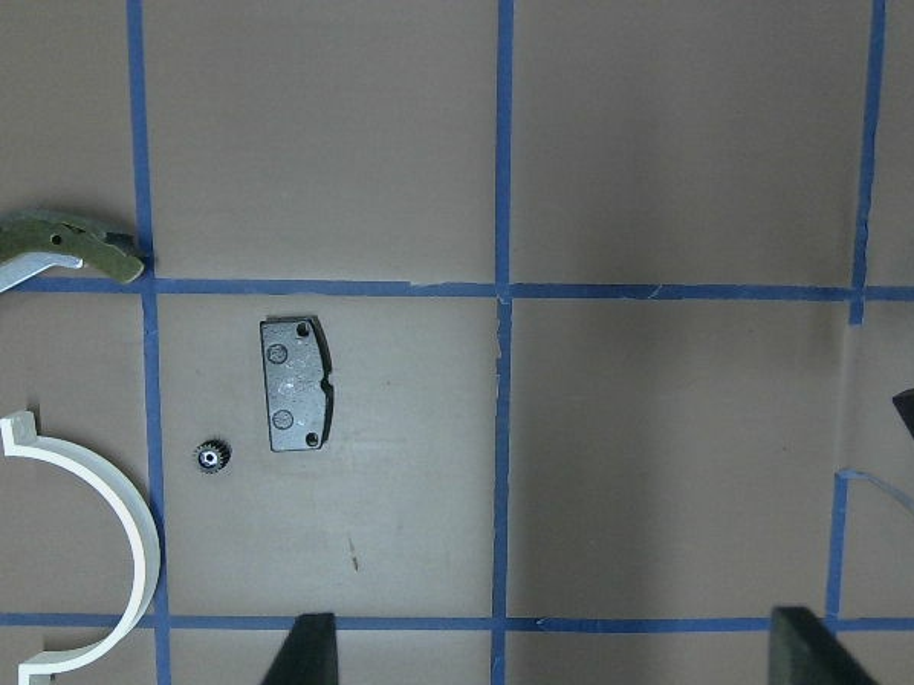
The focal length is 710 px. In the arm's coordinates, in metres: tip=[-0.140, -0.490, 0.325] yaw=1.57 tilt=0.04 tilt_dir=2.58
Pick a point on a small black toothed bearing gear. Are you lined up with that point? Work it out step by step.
Small black toothed bearing gear: pixel (211, 454)
Spot straight below the gripper: (504, 415)
Offset right in the picture ≈ -0.201 m
Offset up in the picture ≈ -0.022 m
Picture right, in the arm's axes = (cos(yaw), sin(yaw)) = (cos(1.57), sin(1.57)) = (0.001, 1.000)
Picture up, in the arm's axes = (-sin(yaw), cos(yaw)) = (-1.000, 0.001)
Move = offset right × picture right + offset up × picture up = -0.201 × (0.001, 1.000) + (-0.022) × (-1.000, 0.001) = (0.022, -0.201) m
Target = tip + move = (-0.140, -0.490) + (0.022, -0.201) = (-0.118, -0.691) m
Length of the move = √(0.022² + (-0.201)²) = 0.202 m
Lined up (within 0.02 m)? 0.202 ≥ 0.02, so no
